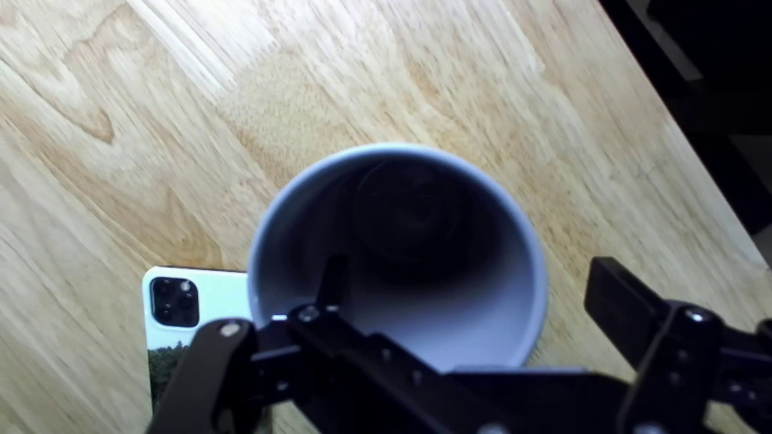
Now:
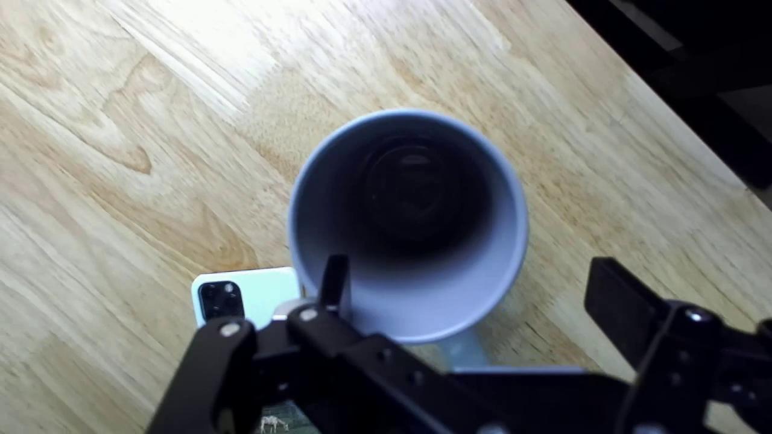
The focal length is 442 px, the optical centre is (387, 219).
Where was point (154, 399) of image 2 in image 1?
[86, 388]
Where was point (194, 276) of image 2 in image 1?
[148, 266]
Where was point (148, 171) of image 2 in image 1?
[109, 140]
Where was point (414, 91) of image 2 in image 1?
[427, 101]
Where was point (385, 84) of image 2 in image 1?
[395, 87]
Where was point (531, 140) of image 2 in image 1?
[547, 178]
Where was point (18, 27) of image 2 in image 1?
out of view
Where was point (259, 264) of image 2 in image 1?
[224, 264]
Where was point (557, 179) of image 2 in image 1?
[568, 225]
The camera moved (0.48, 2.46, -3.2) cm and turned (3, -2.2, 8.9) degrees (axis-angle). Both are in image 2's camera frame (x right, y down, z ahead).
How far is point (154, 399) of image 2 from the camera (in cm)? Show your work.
In image 1: (86, 388)
Lens distortion: small
With the camera's turn undone = (86, 388) rotated by (-3, 2.2, -8.9) degrees = (135, 454)
Disparity in y = 454 - 399 = 55 px
Pixels from centre = 454 - 219 = 235 px
Depth = (focal length * move down - pixels from centre * move ahead) / disparity = (442 * 2.46 - 235 * (-3.2)) / 55 = (1087.32 - (-752)) / 55 = 1839.32 / 55 = 33.4 cm
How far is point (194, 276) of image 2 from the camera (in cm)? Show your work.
In image 1: (148, 266)
Lens distortion: small
With the camera's turn undone = (148, 266) rotated by (-3, 2.2, -8.9) degrees = (179, 323)
Disparity in y = 323 - 276 = 47 px
Pixels from centre = 323 - 219 = 104 px
Depth = (focal length * move down - pixels from centre * move ahead) / disparity = (442 * 2.46 - 104 * (-3.2)) / 47 = (1087.32 - (-332.8)) / 47 = 1420.12 / 47 = 30.2 cm
